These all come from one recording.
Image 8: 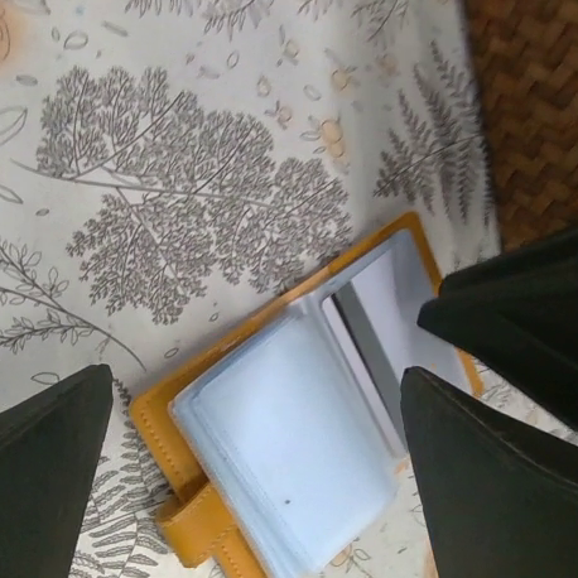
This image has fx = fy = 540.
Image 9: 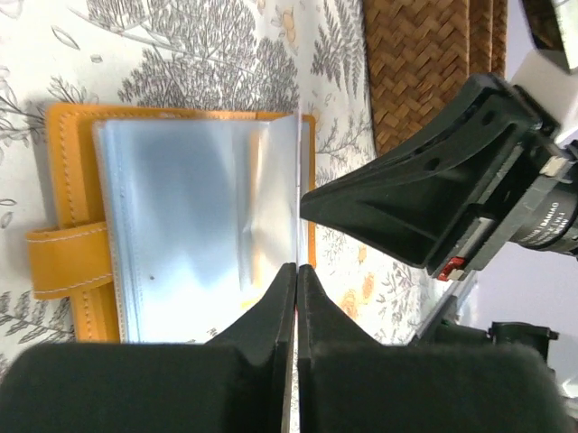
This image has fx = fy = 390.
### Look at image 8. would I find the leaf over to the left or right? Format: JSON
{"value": "left"}

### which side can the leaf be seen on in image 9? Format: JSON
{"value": "left"}

